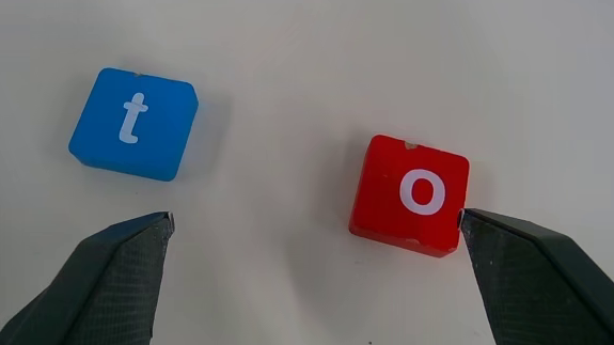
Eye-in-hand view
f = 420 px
Prompt: In the real world, how wide is the blue block? In inches, please. Number only.
Response: 1.4

Prompt: What's the camera depth reading for the blue block? In inches, please. Number only.
Response: 5.4

